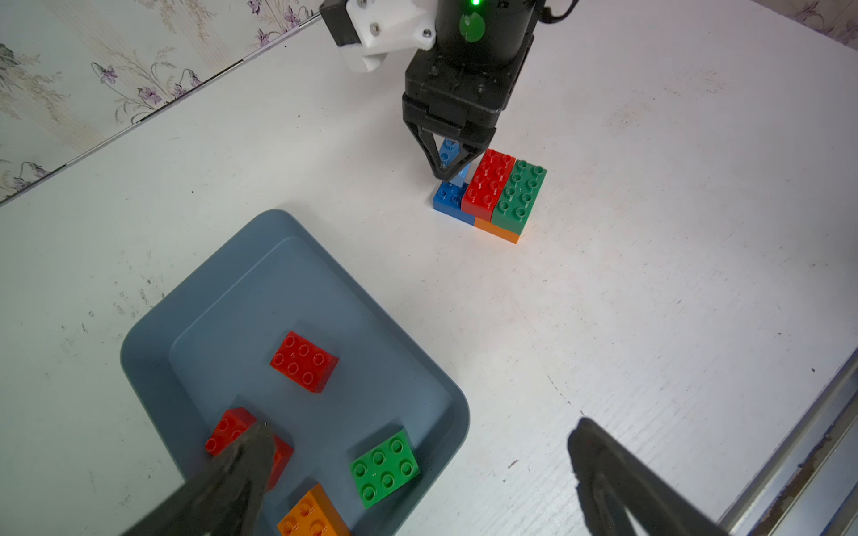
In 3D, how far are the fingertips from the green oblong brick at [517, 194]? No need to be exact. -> ~239 mm
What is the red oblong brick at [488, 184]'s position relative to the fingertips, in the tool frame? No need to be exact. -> Right 63 mm; up 20 mm; forward 230 mm
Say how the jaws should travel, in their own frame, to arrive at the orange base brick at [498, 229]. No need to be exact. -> Right 75 mm; down 21 mm; forward 224 mm
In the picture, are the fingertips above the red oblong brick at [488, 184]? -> No
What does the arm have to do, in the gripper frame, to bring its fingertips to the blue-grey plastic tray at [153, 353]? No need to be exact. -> Left 259 mm; down 114 mm; forward 158 mm
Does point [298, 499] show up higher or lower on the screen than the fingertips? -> Lower
